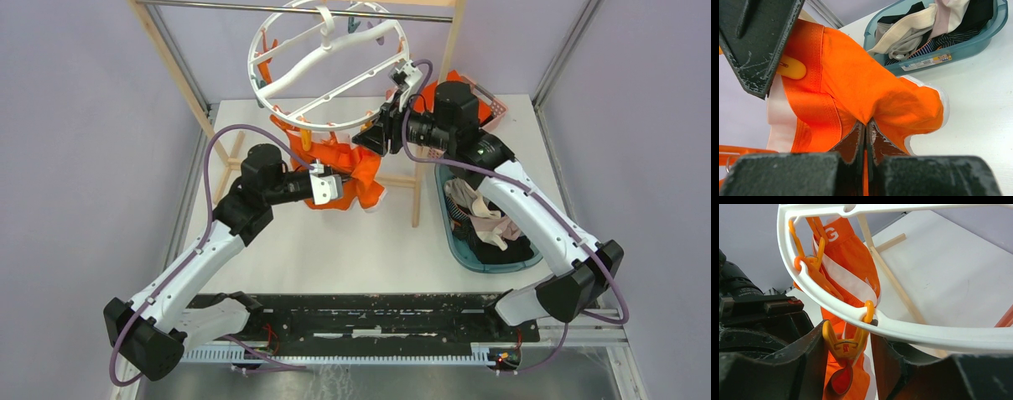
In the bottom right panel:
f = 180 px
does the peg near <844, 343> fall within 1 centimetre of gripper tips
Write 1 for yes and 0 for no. 0
